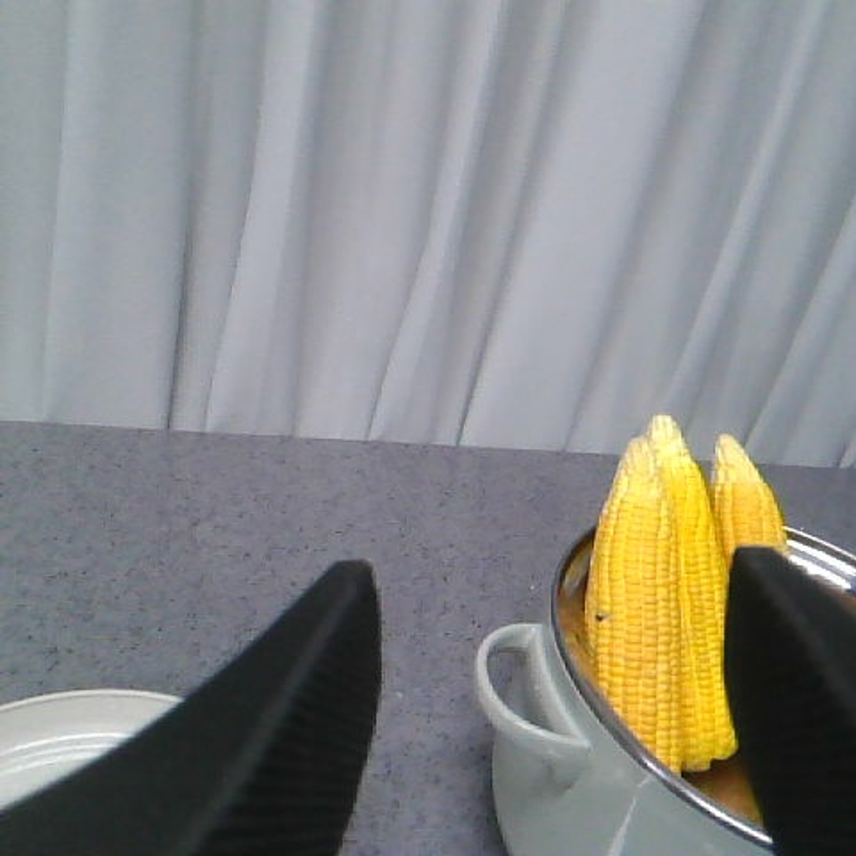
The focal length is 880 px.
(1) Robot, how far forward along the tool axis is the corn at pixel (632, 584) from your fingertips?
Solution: 0.254 metres.
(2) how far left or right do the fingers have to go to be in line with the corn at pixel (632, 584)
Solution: Right 0.043 metres.
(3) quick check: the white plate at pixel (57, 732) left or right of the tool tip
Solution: Left.
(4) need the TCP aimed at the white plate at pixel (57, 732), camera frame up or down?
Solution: Down.
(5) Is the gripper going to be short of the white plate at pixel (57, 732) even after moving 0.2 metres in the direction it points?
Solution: Yes.
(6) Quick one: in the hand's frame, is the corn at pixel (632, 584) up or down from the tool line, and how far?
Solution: Down 0.167 metres.
